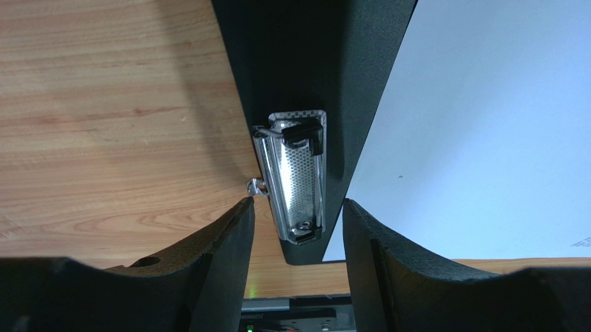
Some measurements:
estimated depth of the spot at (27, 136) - 0.12 metres
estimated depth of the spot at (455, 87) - 0.11 metres
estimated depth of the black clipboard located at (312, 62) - 0.10 metres
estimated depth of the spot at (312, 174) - 0.13 metres
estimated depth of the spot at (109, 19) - 0.09 metres
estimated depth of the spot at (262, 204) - 0.17 metres
